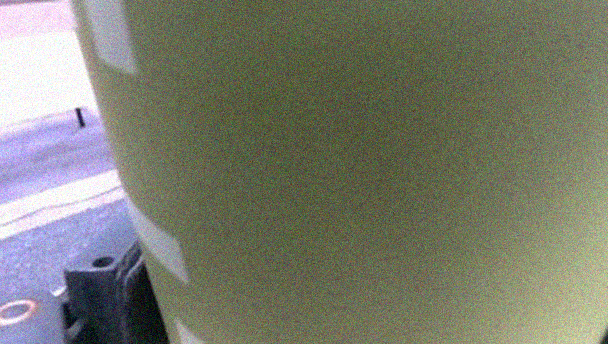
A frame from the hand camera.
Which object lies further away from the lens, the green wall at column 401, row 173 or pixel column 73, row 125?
It would be pixel column 73, row 125.
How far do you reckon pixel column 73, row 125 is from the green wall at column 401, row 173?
Looks like 236.1 centimeters.
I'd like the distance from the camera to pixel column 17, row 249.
Roughly 140.5 centimeters from the viewpoint.
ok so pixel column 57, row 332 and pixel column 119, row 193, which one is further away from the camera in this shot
Pixel column 119, row 193 is more distant.
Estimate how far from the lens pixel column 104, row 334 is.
Around 7.1 centimeters.
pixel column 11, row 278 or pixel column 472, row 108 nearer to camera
Pixel column 472, row 108 is the nearer one.
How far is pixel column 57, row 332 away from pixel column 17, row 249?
160.0 centimeters or so.
